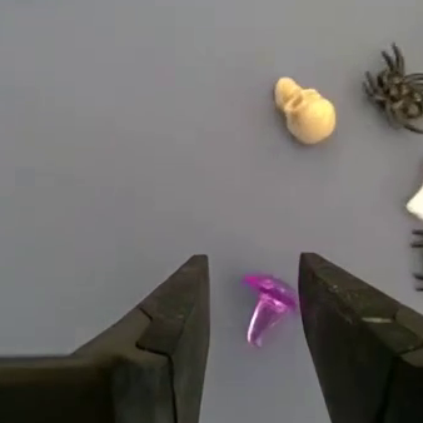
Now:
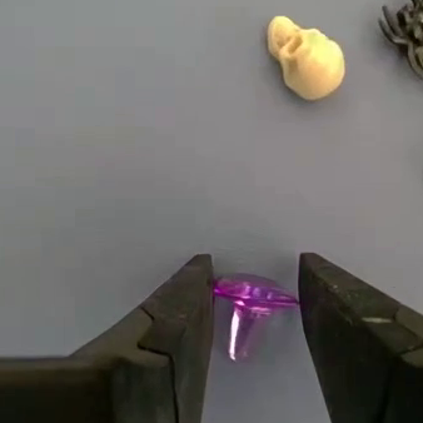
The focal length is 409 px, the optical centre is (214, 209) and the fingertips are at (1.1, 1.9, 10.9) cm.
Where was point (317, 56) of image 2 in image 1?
[314, 110]
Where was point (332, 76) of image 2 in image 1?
[326, 126]
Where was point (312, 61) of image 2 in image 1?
[310, 114]
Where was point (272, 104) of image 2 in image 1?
[276, 146]
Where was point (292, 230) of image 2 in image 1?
[286, 247]
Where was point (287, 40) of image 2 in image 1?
[290, 97]
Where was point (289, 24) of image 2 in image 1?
[292, 85]
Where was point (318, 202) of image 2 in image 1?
[312, 225]
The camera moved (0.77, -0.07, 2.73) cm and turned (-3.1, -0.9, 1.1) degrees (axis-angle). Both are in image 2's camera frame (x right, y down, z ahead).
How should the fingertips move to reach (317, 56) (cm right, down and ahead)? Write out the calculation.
Match in image 1: (314, 110)
Lens distortion: small
Corrected for the turn = (314, 110) rotated by (3.1, 0.9, -1.1) degrees = (320, 84)
Disparity in y = 84 - 56 = 28 px
Pixels from centre = 84 - 209 = -125 px
Depth = (focal length * move down - pixels from centre * move ahead) / disparity = (409 * (-0.07) - (-125) * 2.73) / 28 = (-28.63 - (-341.25)) / 28 = 312.62 / 28 = 11.2 cm
Right of the camera = (x - centre x) * depth / focal length = (317 - 214) * 11.2 / 409 = 2.8 cm
Down from the camera = (y - centre y) * depth / focal length = (56 - 209) * 11.2 / 409 = -4.2 cm
Offset = (right, down, depth) - fingertips = (2.8, -4.2, 11.2) - (1.1, 1.9, 10.9) = (1.7, -6.1, 0.3) cm
Would closing now pinch that exact spot? no
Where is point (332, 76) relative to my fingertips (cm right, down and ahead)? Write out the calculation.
Match in image 1: (326, 126)
Lens distortion: small
Corrected for the turn = (326, 126) rotated by (3.1, 0.9, -1.1) degrees = (333, 100)
Disparity in y = 100 - 76 = 24 px
Pixels from centre = 100 - 209 = -109 px
Depth = (focal length * move down - pixels from centre * move ahead) / disparity = (409 * (-0.07) - (-109) * 2.73) / 24 = (-28.63 - (-297.57)) / 24 = 268.94 / 24 = 11.2 cm
Right of the camera = (x - centre x) * depth / focal length = (332 - 214) * 11.2 / 409 = 3.2 cm
Down from the camera = (y - centre y) * depth / focal length = (76 - 209) * 11.2 / 409 = -3.6 cm
Offset = (right, down, depth) - fingertips = (3.2, -3.6, 11.2) - (1.1, 1.9, 10.9) = (2.1, -5.5, 0.3) cm
Would closing now pinch that exact spot? no
